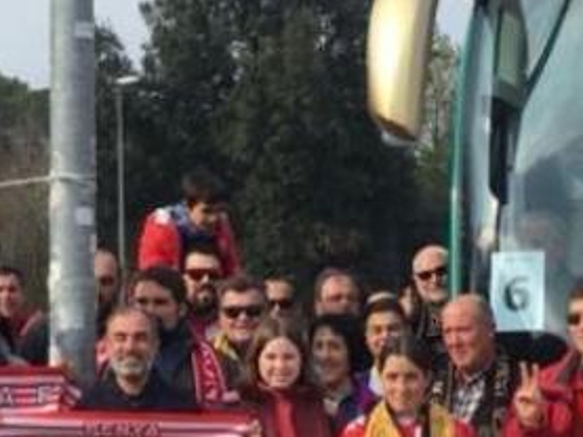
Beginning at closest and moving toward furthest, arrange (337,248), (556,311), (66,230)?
(66,230) → (556,311) → (337,248)

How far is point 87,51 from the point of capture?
24.5ft

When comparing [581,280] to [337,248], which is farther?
[337,248]

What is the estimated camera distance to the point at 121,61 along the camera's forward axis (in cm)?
6444

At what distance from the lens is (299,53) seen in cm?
6191

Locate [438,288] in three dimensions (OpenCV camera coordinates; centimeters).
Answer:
(73, 35, 1055)

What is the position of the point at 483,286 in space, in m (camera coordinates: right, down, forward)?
(0.83, 0.30, 9.25)

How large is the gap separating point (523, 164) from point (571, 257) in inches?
20.1

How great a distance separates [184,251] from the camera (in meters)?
10.7

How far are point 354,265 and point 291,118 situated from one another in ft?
16.4

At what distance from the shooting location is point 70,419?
7.64m

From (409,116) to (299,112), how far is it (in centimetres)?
5231

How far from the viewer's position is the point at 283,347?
7799 mm

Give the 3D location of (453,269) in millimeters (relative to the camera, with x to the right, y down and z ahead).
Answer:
(729, 232, 9623)

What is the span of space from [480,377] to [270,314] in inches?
35.2

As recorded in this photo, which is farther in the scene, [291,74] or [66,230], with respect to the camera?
[291,74]

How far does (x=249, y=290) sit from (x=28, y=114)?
69.5m

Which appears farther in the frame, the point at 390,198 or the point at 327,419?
the point at 390,198

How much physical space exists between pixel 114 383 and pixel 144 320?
0.26 metres

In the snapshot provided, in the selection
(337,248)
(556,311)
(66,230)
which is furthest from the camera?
(337,248)

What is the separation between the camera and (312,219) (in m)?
59.6

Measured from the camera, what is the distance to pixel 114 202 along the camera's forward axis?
201 ft

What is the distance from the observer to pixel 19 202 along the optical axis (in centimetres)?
5983
